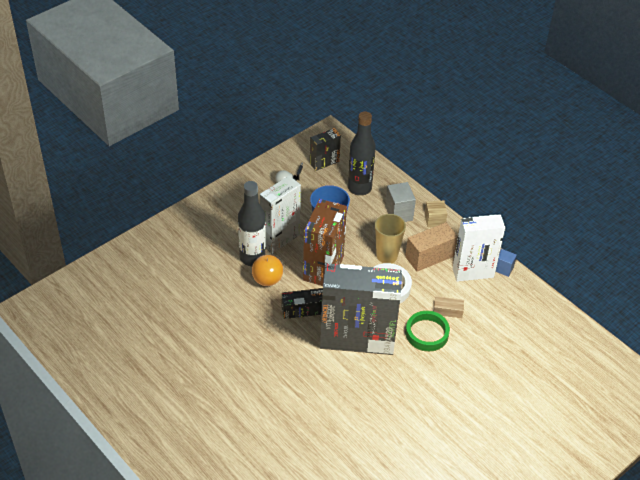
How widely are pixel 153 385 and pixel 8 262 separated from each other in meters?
1.618

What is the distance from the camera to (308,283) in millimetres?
2528

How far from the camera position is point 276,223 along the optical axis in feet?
8.270

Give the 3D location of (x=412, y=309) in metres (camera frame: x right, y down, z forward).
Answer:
(0.205, 0.154, 2.486)

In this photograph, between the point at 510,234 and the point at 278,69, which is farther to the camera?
the point at 278,69

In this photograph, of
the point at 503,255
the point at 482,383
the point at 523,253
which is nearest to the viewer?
the point at 482,383

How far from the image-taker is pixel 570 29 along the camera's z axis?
4420mm

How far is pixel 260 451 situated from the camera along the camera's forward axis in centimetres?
223.4

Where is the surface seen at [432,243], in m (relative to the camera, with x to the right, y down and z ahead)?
(0.254, 0.008, 2.526)

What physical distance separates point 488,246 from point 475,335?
198 mm

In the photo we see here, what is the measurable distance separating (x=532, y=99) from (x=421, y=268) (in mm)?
2039

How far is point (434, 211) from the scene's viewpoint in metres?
2.629

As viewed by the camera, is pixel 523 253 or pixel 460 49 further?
pixel 460 49

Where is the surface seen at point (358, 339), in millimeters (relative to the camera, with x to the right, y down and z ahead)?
(81, 210, 2370)

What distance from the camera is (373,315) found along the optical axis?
2.305 meters

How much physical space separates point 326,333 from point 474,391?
33.2 centimetres

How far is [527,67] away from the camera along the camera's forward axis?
4537mm

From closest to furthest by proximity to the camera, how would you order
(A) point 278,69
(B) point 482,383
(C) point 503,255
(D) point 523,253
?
(B) point 482,383
(C) point 503,255
(D) point 523,253
(A) point 278,69

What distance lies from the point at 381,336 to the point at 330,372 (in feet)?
0.434

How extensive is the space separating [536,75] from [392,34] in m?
0.620

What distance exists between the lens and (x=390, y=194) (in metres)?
2.627

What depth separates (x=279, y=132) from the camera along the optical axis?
423.9cm
